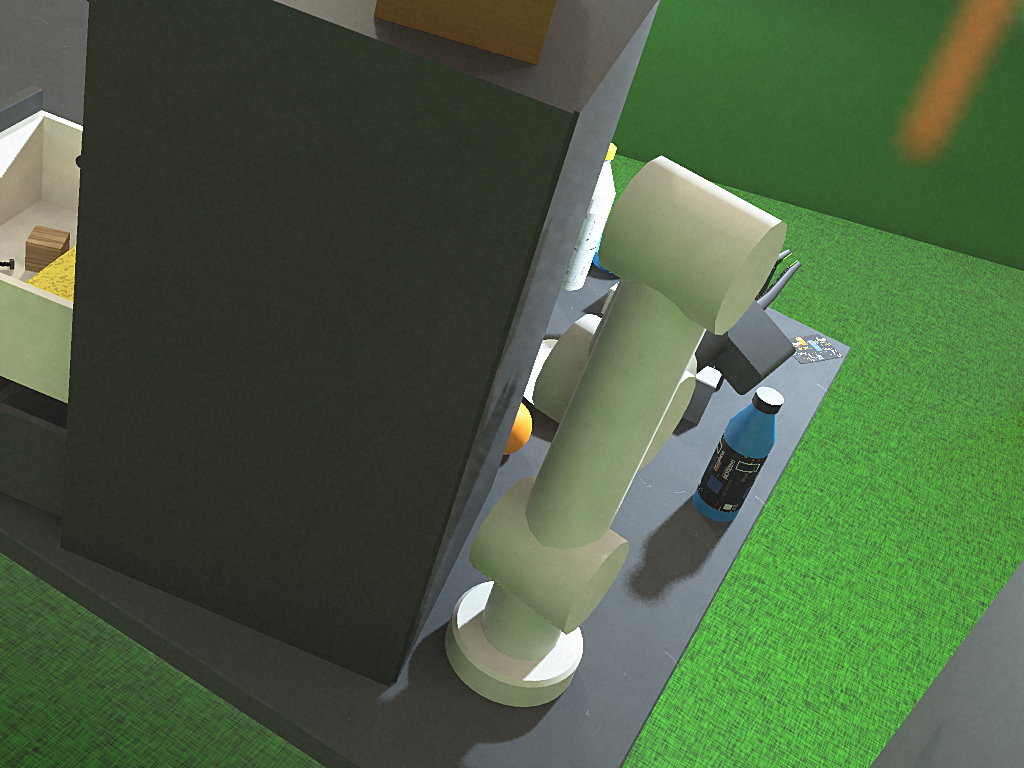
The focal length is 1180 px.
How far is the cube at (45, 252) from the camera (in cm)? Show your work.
Actual size ≈ 3.9 cm
Edges: (42, 269), (50, 228)
Size in the image = √((50 - 42)² + (269 - 228)²) = 42 px
Depth = focal length × actual size / size in the image = 1180 × 3.9 / 42 = 109.6 cm
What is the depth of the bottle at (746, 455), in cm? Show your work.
Actual size ≈ 5.2 cm
Edges: (719, 442), (763, 464)
Size in the image = √((763 - 719)² + (464 - 442)²) = 49 px
Depth = focal length × actual size / size in the image = 1180 × 5.2 / 49 = 125.2 cm
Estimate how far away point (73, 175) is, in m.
1.15
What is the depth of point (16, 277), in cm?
107.2
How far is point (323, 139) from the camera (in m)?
0.75
